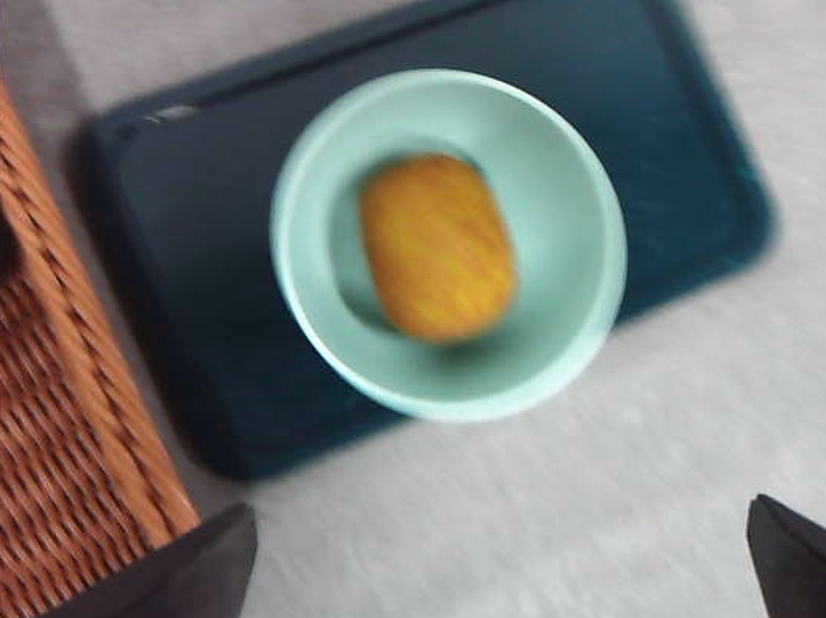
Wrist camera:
### To aim at the teal bowl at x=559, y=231, where should the TCP go, across and up or down?
Right by 0.021 metres, up by 0.016 metres.

### Give me the range from the camera to the teal bowl.
0.284 metres.

